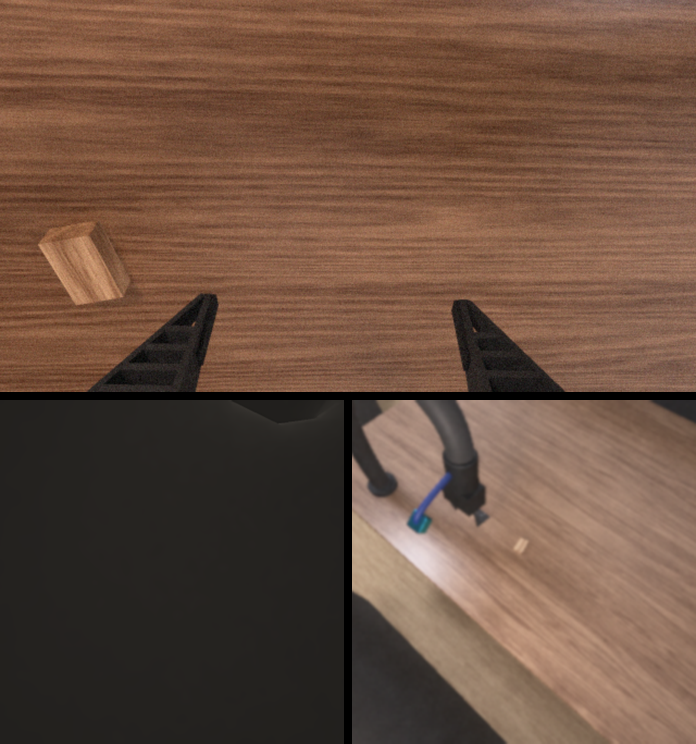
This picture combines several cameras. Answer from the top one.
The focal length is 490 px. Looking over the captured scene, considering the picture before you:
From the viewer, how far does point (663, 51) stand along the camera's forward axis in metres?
0.229

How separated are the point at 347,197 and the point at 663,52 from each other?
164mm

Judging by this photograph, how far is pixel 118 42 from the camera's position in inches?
8.20

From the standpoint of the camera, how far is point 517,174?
0.258m

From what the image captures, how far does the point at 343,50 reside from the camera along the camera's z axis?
21.7 cm

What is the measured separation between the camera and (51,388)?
0.315 metres

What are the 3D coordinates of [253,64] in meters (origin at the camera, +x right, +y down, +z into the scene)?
(-0.041, -0.058, 0.217)

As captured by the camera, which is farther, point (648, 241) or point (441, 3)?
point (648, 241)

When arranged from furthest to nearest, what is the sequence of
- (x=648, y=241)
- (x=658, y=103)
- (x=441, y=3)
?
(x=648, y=241)
(x=658, y=103)
(x=441, y=3)

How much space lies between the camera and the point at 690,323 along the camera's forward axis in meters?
0.329

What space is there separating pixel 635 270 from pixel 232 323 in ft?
0.810

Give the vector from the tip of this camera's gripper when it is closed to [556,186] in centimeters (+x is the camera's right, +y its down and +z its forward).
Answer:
(11.6, -3.7, 11.5)

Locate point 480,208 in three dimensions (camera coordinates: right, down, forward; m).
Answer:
(0.072, 0.007, 0.267)

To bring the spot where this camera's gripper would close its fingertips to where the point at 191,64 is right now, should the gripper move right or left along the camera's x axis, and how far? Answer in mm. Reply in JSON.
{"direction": "left", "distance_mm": 65}

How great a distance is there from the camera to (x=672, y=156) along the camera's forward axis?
25.9cm

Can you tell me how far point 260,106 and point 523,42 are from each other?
4.82 inches

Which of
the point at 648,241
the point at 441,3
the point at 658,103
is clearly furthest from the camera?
the point at 648,241

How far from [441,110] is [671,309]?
219mm

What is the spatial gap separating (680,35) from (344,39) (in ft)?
0.504

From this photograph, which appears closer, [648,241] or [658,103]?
[658,103]

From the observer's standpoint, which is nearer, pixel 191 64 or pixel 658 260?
pixel 191 64

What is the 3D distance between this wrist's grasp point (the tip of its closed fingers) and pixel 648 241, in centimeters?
22.8

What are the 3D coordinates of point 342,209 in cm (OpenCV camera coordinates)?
(-0.3, 0.7, 26.1)

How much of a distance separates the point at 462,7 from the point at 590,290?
197 mm

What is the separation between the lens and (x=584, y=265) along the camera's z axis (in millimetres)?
295

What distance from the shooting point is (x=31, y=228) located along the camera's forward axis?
25.3 cm
